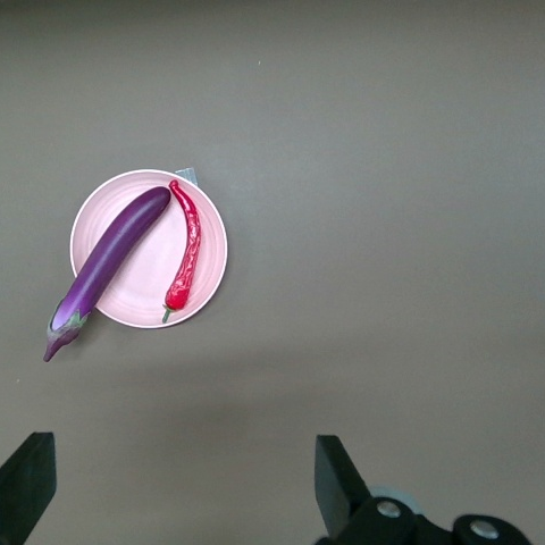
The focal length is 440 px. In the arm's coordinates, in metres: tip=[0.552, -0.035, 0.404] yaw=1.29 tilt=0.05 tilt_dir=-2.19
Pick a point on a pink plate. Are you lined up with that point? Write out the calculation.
Pink plate: pixel (134, 298)
Going straight down, the gripper lands at: (221, 302)
Gap right in the image ≈ -0.111 m
Gap up in the image ≈ 0.007 m
Image right, in the arm's axes = (cos(yaw), sin(yaw)) = (cos(1.29), sin(1.29)) = (0.277, 0.961)
Image up, in the arm's axes = (-sin(yaw), cos(yaw)) = (-0.961, 0.277)
Move = gap right · image right + gap up · image up = -0.111 · (0.277, 0.961) + 0.007 · (-0.961, 0.277) = (-0.037, -0.105) m
Goal = tip + move = (0.552, -0.035) + (-0.037, -0.105) = (0.515, -0.140) m
Distance to move = √((-0.037)² + (-0.105)²) = 0.111 m
Lined up (within 0.02 m)? 0.111 ≥ 0.02, so no
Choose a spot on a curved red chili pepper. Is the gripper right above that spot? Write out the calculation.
Curved red chili pepper: pixel (177, 295)
Going straight down, the gripper lands at: (221, 302)
Gap right in the image ≈ -0.053 m
Gap up in the image ≈ 0.012 m
Image right, in the arm's axes = (cos(yaw), sin(yaw)) = (cos(1.29), sin(1.29)) = (0.277, 0.961)
Image up, in the arm's axes = (-sin(yaw), cos(yaw)) = (-0.961, 0.277)
Move = gap right · image right + gap up · image up = -0.053 · (0.277, 0.961) + 0.012 · (-0.961, 0.277) = (-0.026, -0.048) m
Goal = tip + move = (0.552, -0.035) + (-0.026, -0.048) = (0.526, -0.083) m
Distance to move = √((-0.026)² + (-0.048)²) = 0.055 m
Lined up (within 0.02 m)? 0.055 ≥ 0.02, so no
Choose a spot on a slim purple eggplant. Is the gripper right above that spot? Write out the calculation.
Slim purple eggplant: pixel (136, 218)
Going straight down, the gripper lands at: (221, 302)
Gap right in the image ≈ -0.101 m
Gap up in the image ≈ 0.107 m
Image right, in the arm's axes = (cos(yaw), sin(yaw)) = (cos(1.29), sin(1.29)) = (0.277, 0.961)
Image up, in the arm's axes = (-sin(yaw), cos(yaw)) = (-0.961, 0.277)
Move = gap right · image right + gap up · image up = -0.101 · (0.277, 0.961) + 0.107 · (-0.961, 0.277) = (-0.131, -0.067) m
Goal = tip + move = (0.552, -0.035) + (-0.131, -0.067) = (0.421, -0.102) m
Distance to move = √((-0.131)² + (-0.067)²) = 0.147 m
Lined up (within 0.02 m)? 0.147 ≥ 0.02, so no
